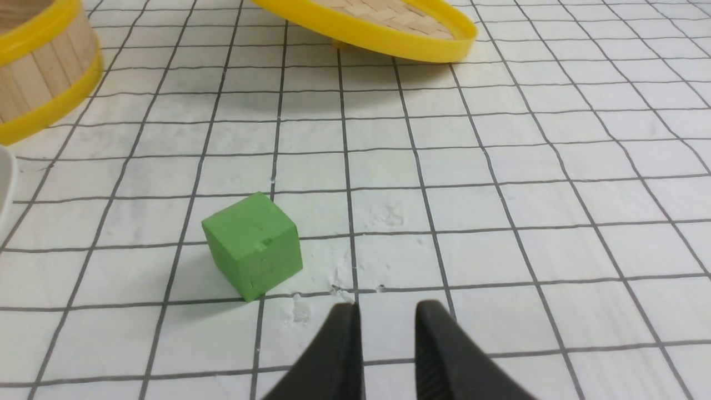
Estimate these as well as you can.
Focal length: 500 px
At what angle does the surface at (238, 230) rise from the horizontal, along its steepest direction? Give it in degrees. approximately 2°
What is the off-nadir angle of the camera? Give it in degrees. approximately 46°
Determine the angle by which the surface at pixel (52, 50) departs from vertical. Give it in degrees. approximately 5°
